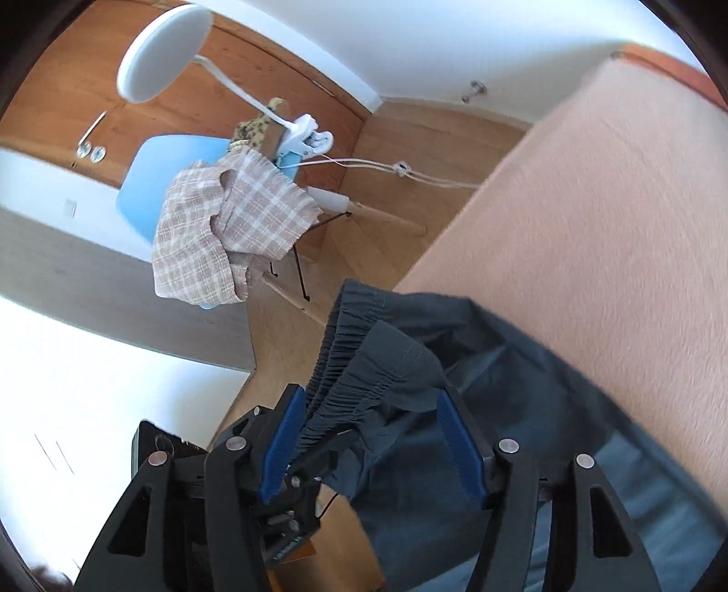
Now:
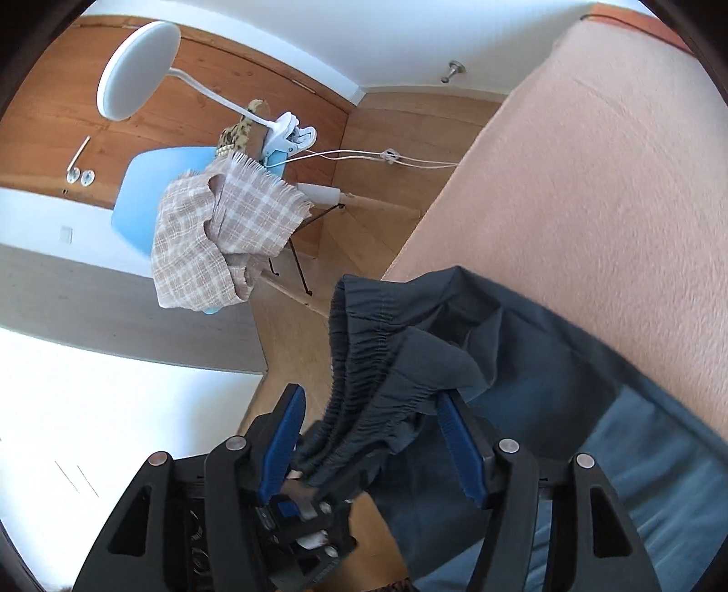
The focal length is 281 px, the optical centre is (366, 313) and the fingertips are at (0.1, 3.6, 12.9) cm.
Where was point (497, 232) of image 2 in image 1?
[510, 267]
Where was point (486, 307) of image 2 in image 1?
[490, 341]
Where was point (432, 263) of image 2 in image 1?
[439, 288]
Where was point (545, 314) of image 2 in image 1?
[546, 355]
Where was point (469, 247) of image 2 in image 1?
[480, 277]
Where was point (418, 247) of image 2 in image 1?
[428, 271]
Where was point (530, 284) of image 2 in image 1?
[536, 323]
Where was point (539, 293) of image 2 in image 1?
[543, 334]
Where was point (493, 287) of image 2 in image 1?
[500, 322]
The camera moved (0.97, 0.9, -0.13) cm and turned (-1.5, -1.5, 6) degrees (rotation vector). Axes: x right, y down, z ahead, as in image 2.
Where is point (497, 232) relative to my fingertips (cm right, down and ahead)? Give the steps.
Same point in image 1: (510, 267)
Lens distortion: large, but it has little effect on this depth
With the camera's turn undone = (510, 267) rotated by (1.5, 1.5, -6) degrees = (514, 243)
Shift in x = 514 − 497 = 17 px
Pixels from centre = 514 − 366 = 148 px
Depth = (focal length × move right − pixels from centre × move ahead) / shift = (281 × 0.97 − 148 × (-0.13)) / 17 = (272.57 − (-19.24)) / 17 = 291.81 / 17 = 17.2 cm
Right of the camera ≈ 9.0 cm
Down from the camera ≈ -5.5 cm
Offset = (right, down, depth) − fingertips = (9.0, -5.5, 17.2) − (0.1, 3.6, 12.9) = (8.9, -9.1, 4.3) cm
Between the fingers? no
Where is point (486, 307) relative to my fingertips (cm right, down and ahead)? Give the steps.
Same point in image 1: (490, 341)
Lens distortion: too large to triangulate
Estimated depth ≈ 15.5 cm
Right of the camera ≈ 7.1 cm
Down from the camera ≈ -0.4 cm
Offset = (right, down, depth) − fingertips = (7.1, -0.4, 15.5) − (0.1, 3.6, 12.9) = (7.0, -4.0, 2.6) cm
Between the fingers? no
